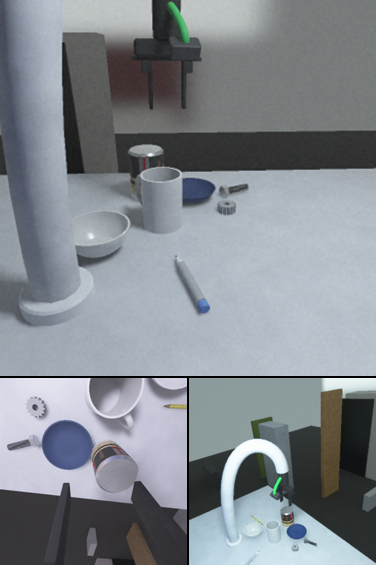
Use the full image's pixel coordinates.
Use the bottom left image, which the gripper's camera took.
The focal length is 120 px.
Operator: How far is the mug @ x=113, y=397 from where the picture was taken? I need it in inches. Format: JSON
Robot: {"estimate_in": 9.8}
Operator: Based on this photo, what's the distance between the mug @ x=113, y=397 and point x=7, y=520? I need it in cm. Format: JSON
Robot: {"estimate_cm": 204.5}
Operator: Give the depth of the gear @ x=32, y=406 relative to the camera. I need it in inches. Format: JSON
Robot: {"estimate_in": 9.1}
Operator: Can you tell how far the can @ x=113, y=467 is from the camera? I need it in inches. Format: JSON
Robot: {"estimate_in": 8.0}
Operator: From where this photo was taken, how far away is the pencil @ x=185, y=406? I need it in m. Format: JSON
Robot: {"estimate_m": 0.270}
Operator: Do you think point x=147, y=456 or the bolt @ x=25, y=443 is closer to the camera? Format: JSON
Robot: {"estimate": "bolt @ x=25, y=443"}
